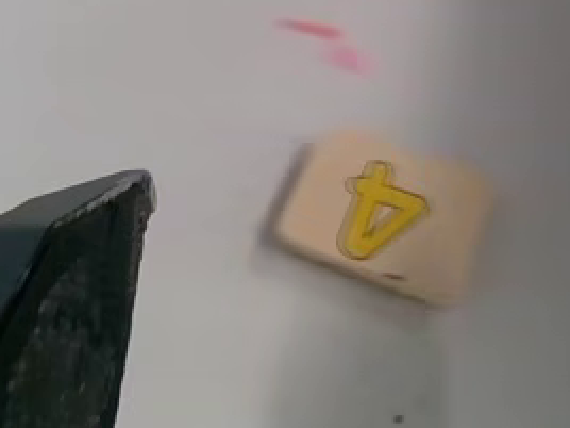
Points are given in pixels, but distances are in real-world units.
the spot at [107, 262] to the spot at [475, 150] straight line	10 centimetres
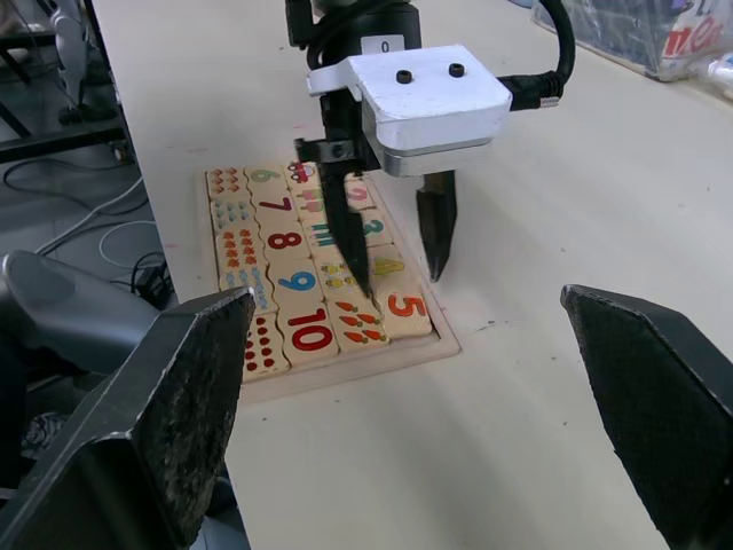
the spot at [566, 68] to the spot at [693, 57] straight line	48 centimetres
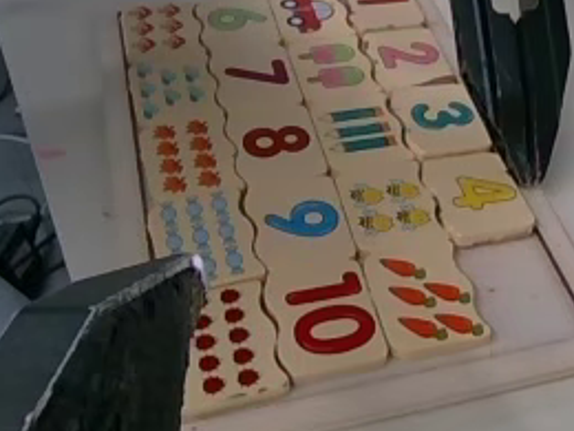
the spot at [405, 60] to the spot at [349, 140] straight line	5 centimetres
